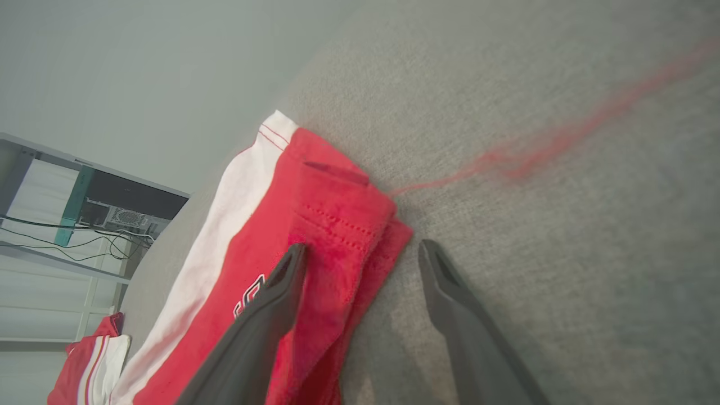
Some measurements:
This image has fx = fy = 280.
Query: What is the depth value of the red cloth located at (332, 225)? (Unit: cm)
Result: 10.7 cm
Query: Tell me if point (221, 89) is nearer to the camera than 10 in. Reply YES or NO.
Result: NO
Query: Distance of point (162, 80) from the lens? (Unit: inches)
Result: 19.7 in
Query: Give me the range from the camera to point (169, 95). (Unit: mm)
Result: 528 mm
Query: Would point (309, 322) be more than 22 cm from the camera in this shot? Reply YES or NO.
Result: NO
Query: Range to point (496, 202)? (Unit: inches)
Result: 3.2 in
